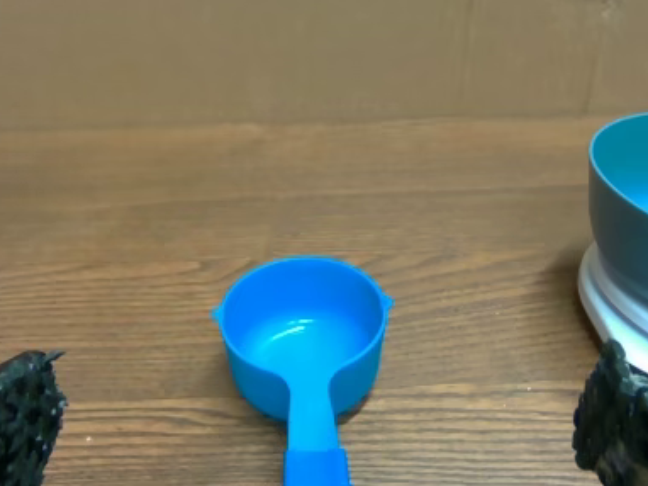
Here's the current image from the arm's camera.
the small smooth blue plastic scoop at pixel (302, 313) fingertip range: 9.4 inches.
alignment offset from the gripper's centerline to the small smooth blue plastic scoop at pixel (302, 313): Left by 0.6 inches, down by 5.5 inches.
